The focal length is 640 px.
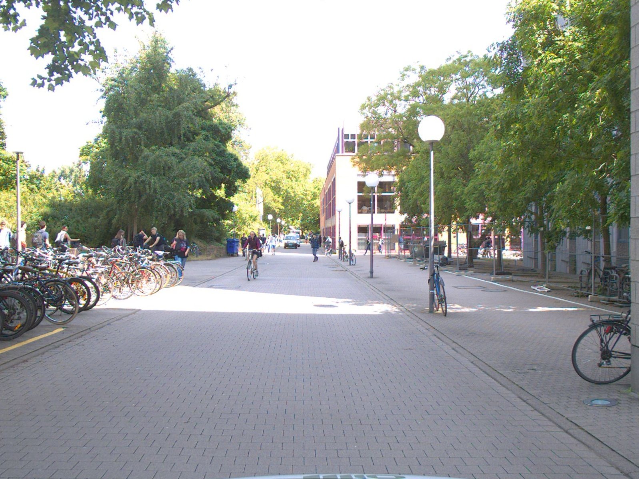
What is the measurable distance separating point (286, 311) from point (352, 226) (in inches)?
1926

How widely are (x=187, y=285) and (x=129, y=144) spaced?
14.5 meters

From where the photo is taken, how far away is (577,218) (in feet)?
42.2

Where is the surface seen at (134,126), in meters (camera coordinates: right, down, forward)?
(-9.74, -5.64, 33.86)

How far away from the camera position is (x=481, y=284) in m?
21.0

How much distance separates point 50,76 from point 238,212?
51.4 metres

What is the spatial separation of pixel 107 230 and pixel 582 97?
29.1 m

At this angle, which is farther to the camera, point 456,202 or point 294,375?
point 456,202

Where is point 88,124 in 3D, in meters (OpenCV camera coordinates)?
(-12.29, -5.82, 34.29)

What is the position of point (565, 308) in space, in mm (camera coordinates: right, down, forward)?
(5262, 1412, 13810)

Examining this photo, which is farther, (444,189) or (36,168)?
(36,168)

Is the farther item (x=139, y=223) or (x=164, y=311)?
(x=139, y=223)

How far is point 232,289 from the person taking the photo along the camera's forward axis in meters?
19.5

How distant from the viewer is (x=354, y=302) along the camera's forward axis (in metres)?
16.1

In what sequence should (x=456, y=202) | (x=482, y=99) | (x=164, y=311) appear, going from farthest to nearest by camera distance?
1. (x=482, y=99)
2. (x=456, y=202)
3. (x=164, y=311)

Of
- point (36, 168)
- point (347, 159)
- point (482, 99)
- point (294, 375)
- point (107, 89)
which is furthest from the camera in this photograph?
point (347, 159)

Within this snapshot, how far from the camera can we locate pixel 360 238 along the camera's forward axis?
6264 centimetres

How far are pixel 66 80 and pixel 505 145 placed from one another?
9.07m

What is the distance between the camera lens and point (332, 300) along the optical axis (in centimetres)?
1668

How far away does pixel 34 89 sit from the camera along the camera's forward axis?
9363 mm

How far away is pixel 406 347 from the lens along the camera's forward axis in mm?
9381

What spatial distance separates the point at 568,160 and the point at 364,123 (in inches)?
1467

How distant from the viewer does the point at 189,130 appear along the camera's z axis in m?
42.6
